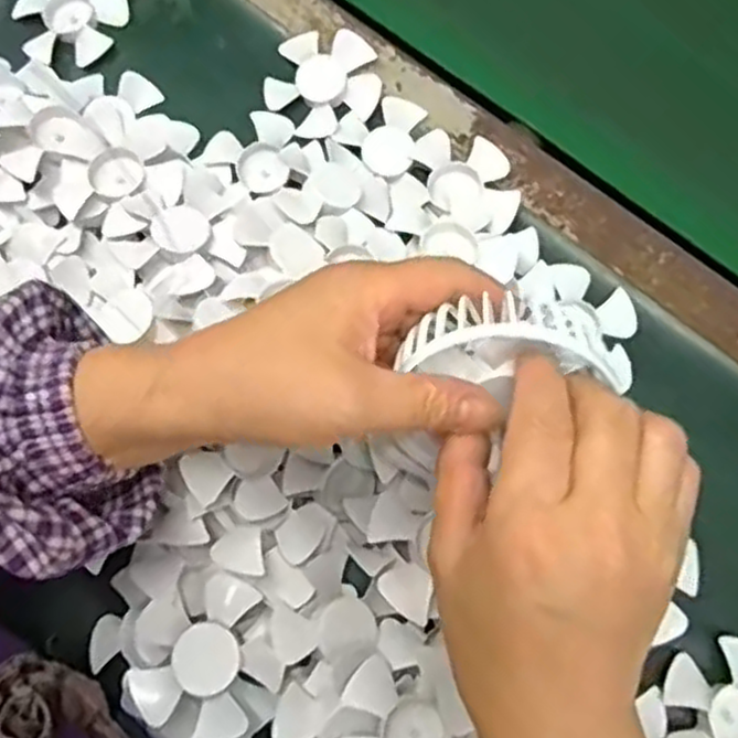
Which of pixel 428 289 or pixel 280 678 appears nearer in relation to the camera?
pixel 428 289

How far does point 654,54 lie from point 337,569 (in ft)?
1.508

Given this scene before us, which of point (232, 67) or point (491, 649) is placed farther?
point (232, 67)

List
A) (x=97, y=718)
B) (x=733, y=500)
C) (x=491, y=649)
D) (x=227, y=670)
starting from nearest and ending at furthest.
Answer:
(x=491, y=649) < (x=97, y=718) < (x=227, y=670) < (x=733, y=500)

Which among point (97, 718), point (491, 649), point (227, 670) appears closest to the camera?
point (491, 649)

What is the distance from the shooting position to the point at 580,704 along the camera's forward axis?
0.286m

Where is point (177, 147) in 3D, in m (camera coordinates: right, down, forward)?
(-0.115, -0.134, 0.474)

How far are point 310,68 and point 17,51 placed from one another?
0.616 ft

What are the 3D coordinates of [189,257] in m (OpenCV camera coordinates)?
(-0.097, -0.061, 0.434)

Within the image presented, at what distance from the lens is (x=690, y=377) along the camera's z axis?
18.14 inches

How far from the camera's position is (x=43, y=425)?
0.305m

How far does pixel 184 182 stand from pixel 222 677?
257mm

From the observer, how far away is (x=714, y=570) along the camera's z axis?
44.8 cm

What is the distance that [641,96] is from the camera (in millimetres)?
635

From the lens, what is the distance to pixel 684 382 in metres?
0.462

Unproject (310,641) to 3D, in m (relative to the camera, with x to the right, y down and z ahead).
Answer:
(-0.028, 0.126, 0.401)

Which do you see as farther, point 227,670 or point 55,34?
point 55,34

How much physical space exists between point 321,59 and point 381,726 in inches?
14.33

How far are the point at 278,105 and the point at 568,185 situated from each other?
0.597 ft

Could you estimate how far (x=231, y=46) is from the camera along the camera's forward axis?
497 mm

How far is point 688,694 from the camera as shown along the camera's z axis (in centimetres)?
42.0

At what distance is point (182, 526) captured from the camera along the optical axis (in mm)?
398

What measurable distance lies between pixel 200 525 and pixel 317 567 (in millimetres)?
61
